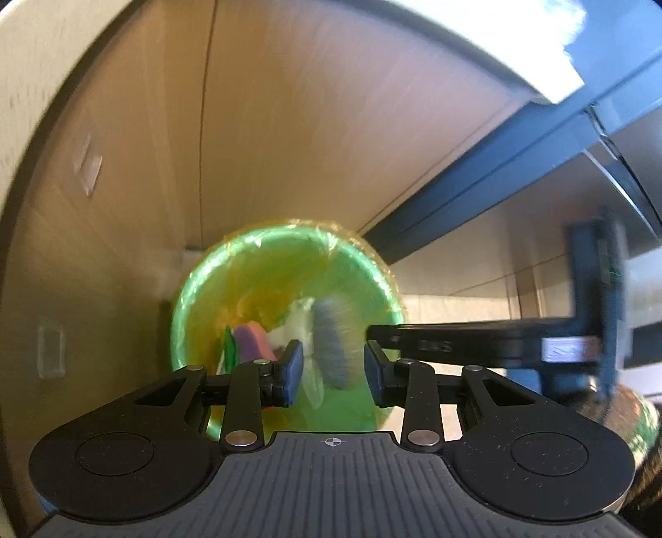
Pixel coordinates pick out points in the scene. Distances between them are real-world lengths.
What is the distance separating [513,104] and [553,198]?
0.18 metres

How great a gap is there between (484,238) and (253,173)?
1.429ft

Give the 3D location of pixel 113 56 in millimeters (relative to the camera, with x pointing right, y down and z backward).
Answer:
(-123, -123, -106)

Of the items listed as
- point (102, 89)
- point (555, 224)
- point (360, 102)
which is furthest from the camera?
point (555, 224)

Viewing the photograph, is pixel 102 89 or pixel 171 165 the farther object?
pixel 171 165

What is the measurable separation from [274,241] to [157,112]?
0.21 m

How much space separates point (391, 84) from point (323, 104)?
0.256ft

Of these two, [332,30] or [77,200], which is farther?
[332,30]

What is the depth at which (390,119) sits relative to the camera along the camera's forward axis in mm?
334

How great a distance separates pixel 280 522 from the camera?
0.04 m

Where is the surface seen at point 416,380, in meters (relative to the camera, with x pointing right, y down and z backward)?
(0.026, 0.032, -0.089)

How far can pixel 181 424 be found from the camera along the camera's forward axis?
61mm

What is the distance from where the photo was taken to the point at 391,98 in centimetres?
29.9

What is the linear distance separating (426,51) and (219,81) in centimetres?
20.8

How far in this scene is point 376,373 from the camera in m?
0.11

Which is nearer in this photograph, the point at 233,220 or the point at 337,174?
the point at 337,174

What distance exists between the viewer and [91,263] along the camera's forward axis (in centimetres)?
16.1

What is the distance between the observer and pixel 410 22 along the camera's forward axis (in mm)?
198

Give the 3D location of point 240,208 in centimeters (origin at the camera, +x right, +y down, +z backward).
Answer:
(-16.1, -11.9, -51.2)

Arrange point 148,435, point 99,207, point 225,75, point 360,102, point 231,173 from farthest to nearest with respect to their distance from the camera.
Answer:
point 231,173, point 360,102, point 225,75, point 99,207, point 148,435

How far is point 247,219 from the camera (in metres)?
0.55

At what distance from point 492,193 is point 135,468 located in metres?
0.51

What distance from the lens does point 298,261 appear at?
1.367 feet
